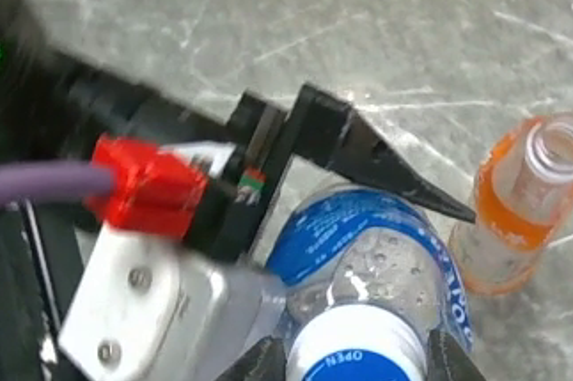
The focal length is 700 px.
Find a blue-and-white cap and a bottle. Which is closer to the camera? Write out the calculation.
Blue-and-white cap: pixel (355, 364), depth: about 12.5 cm
Bottle: pixel (533, 174), depth: about 32.3 cm
Depths: 12.5 < 32.3
Closer: blue-and-white cap
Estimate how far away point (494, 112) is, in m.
0.548
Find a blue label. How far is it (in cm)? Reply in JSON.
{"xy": [320, 231], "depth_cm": 19.0}
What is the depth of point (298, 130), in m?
0.207
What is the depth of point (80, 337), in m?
0.172
